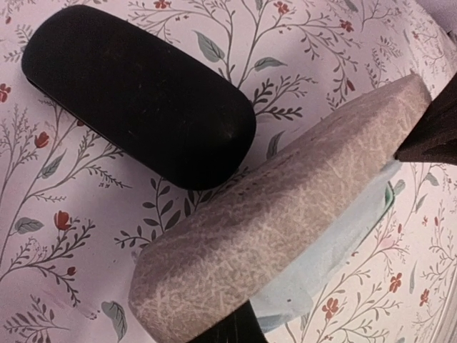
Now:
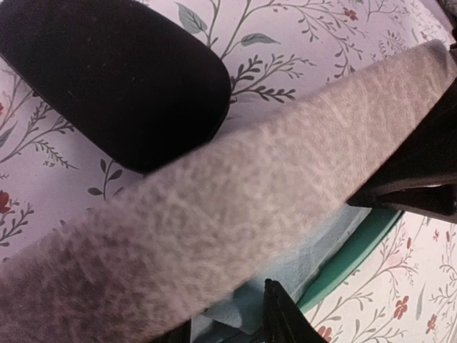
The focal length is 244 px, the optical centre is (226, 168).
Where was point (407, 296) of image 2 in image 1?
[400, 273]
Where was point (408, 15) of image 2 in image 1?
[400, 16]
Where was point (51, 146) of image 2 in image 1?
[104, 169]
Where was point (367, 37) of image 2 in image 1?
[361, 47]
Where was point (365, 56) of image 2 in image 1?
[360, 67]
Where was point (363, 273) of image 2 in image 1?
[361, 254]
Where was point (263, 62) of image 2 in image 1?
[274, 85]
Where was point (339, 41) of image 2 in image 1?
[337, 55]
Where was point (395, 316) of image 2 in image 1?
[391, 290]
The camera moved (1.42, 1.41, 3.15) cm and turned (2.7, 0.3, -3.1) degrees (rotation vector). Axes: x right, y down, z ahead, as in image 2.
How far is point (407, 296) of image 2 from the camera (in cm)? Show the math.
Match in image 1: (400, 273)
Lens distortion: too large to triangulate
Depth by eye ≈ 12.7 cm
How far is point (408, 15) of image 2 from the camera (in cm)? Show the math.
Match in image 1: (400, 16)
Lens distortion: too large to triangulate
Depth by eye ≈ 22.4 cm
